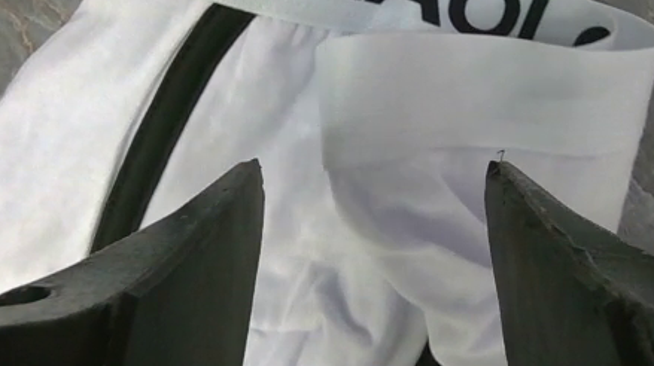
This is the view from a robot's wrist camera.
The left/right gap between the gripper fingers and the underwear measures 0.02 m left.
To be level with the underwear, the gripper must still advance 0.03 m.
